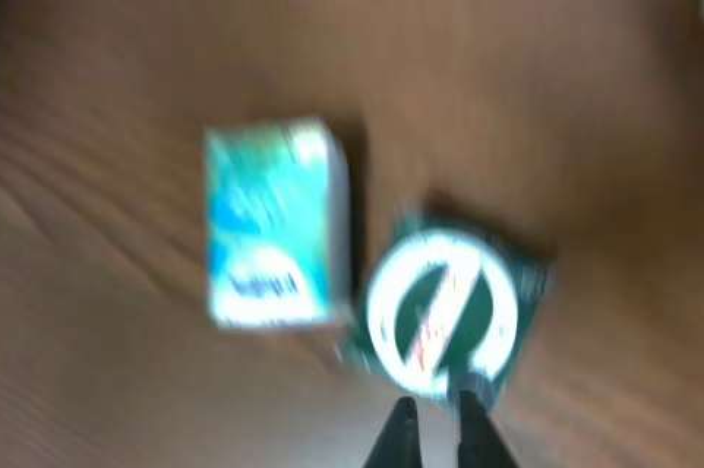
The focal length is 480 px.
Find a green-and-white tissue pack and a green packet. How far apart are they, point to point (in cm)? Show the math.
Green-and-white tissue pack: at (277, 167), depth ≈ 18.8 cm
Green packet: at (455, 290), depth ≈ 17.8 cm
Gap in the image plane ≈ 8.5 cm
Depth gap = 18.8 - 17.8 = 1.0 cm
Total distance = sqrt(gap in the image plane^2 + depth gap^2) = sqrt(8.5^2 + 1.0^2) = 8.6 cm
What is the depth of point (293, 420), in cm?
20.8
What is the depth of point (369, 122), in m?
0.214
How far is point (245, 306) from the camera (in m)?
0.185
